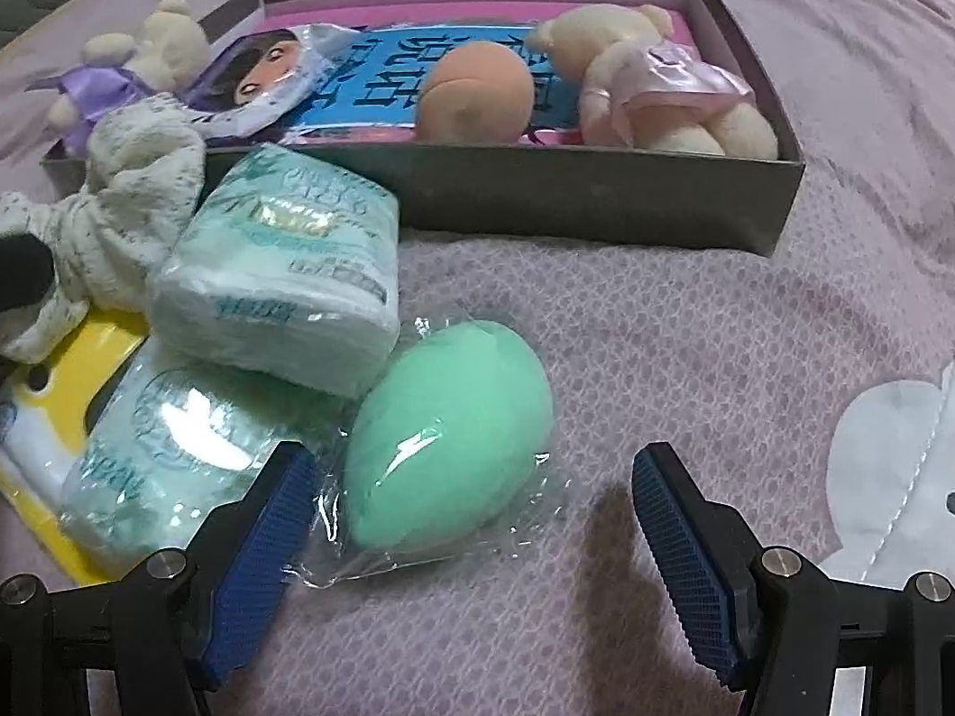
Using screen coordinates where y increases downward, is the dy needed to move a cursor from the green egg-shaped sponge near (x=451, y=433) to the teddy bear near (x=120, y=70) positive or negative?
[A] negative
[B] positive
A
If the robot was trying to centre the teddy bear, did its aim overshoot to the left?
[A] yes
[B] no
B
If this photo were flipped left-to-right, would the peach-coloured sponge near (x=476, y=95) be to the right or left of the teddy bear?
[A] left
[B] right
A
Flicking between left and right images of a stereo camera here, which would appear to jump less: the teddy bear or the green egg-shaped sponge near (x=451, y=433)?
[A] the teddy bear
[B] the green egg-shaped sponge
A
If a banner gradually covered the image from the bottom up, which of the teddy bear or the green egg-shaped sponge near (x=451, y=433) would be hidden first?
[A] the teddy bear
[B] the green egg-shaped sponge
B
